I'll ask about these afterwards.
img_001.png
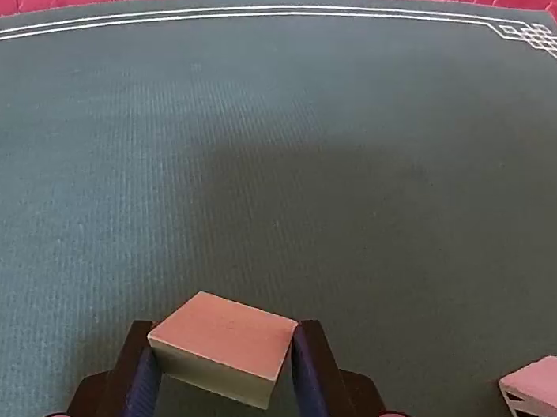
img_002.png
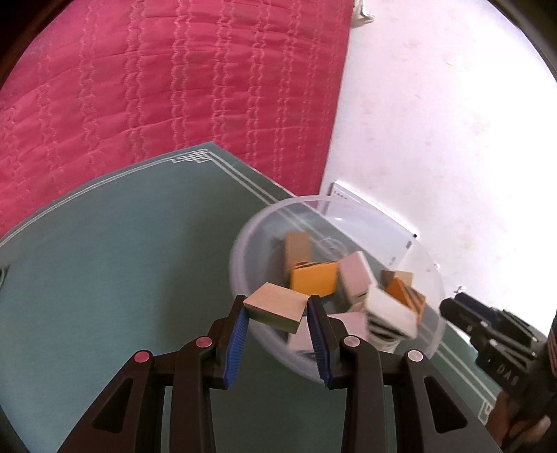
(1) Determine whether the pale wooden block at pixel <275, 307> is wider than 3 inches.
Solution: no
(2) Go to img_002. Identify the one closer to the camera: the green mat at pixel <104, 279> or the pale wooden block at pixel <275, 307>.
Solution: It looks like the pale wooden block is nearer.
